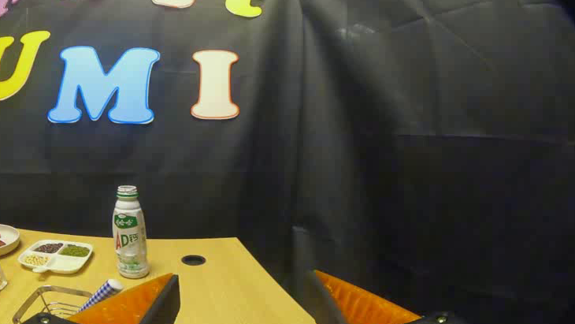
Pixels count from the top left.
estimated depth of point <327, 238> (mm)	852
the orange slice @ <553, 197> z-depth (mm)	no orange slice in this image
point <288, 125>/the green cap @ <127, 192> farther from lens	point <288, 125>
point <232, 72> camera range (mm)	928
